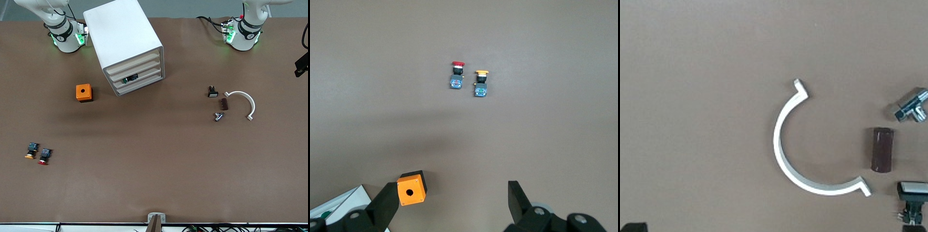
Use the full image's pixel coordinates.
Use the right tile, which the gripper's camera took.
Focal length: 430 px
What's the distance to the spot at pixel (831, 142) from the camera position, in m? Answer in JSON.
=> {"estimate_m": 0.644}
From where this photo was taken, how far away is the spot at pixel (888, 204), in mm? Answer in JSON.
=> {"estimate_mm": 656}
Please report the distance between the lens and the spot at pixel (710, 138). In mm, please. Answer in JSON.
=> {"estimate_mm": 663}
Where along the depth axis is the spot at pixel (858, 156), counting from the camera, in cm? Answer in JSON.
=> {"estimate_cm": 64.4}
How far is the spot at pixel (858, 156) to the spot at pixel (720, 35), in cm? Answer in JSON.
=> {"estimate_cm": 27.3}
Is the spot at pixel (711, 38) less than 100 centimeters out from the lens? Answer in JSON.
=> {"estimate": true}
